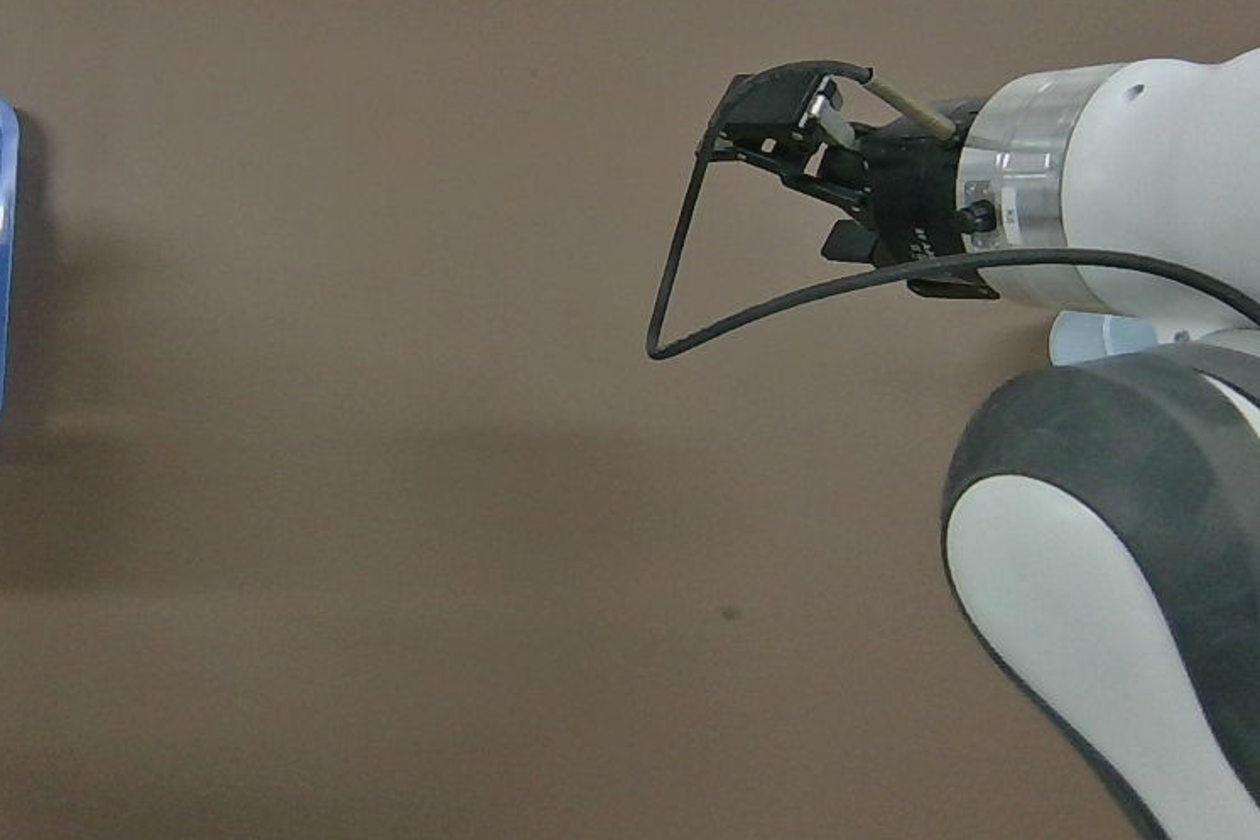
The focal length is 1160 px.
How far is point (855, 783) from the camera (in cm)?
83.1
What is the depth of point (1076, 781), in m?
0.834
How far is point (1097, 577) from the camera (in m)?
0.293
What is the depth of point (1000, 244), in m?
0.409
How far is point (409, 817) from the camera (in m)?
0.823
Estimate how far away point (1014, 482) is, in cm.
31.1
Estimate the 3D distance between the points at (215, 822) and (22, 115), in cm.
54.0
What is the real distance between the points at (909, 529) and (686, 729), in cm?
22.0
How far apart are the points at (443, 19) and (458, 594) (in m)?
0.444
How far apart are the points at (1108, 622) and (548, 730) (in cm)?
60.5
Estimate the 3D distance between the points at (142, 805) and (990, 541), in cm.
71.3
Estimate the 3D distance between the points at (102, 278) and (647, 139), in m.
0.431
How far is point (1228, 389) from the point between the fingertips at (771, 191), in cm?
30.1
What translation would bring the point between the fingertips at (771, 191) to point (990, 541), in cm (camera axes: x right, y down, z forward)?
0.2, 11.9, -28.0
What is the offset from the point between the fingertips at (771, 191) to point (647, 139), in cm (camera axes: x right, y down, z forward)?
-3.3, -6.5, 29.9
